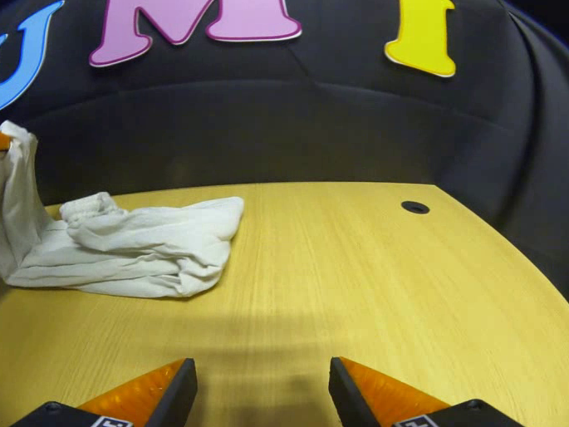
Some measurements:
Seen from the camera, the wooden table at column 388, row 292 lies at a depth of 10.1 in.
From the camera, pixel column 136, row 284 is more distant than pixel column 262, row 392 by 3.7 in.
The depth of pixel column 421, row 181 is 22.8 in.
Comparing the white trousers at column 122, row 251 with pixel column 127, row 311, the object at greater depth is the white trousers at column 122, row 251.
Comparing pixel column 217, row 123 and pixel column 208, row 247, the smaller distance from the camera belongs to pixel column 208, row 247.
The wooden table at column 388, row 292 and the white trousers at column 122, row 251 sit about 12.0 in from each other.
